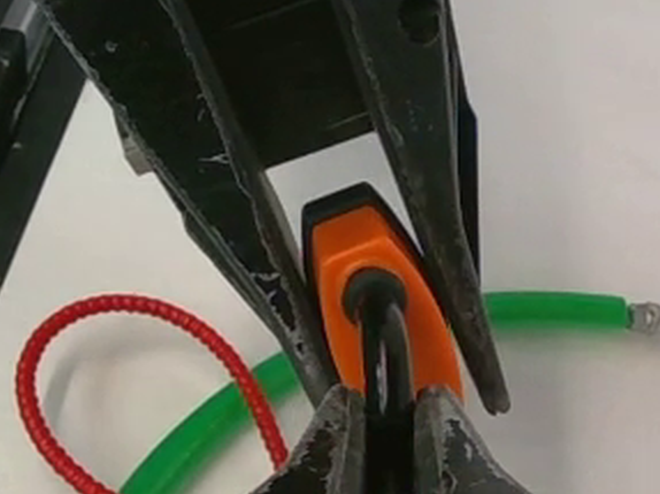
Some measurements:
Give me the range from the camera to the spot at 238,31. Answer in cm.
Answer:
Approximately 20.3 cm
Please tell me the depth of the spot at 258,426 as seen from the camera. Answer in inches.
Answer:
Approximately 11.0 in
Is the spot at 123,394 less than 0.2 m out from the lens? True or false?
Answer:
False
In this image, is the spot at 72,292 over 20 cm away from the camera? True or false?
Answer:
True
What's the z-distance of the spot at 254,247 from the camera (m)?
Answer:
Approximately 0.188 m
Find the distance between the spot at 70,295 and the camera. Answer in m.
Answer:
Approximately 0.319 m
